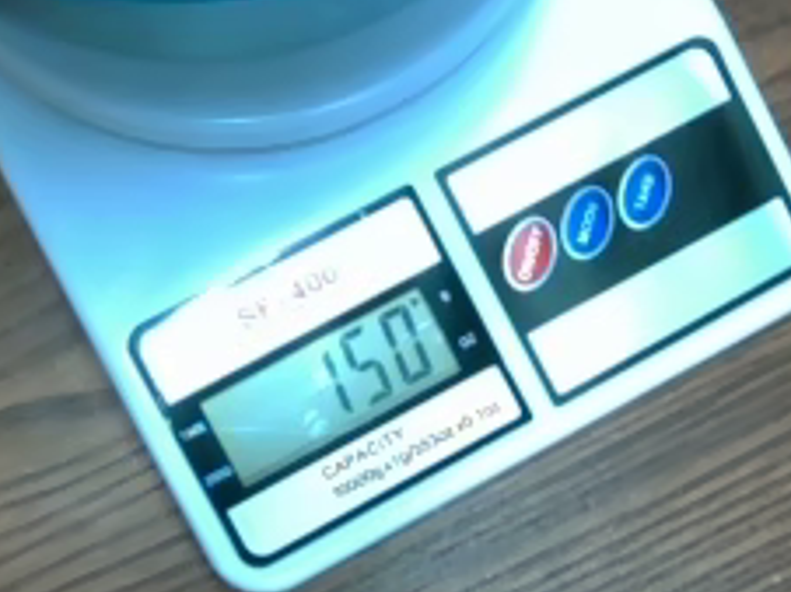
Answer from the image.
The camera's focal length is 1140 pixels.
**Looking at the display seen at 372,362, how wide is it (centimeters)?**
The display seen at 372,362: about 2.0cm.

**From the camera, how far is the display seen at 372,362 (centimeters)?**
The depth is 23.8cm.

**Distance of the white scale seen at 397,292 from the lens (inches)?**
It's 9.4in away.

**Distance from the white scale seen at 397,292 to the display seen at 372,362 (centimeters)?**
My estimate is 1.5cm.

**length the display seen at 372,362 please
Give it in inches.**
I'd say 2.0in.

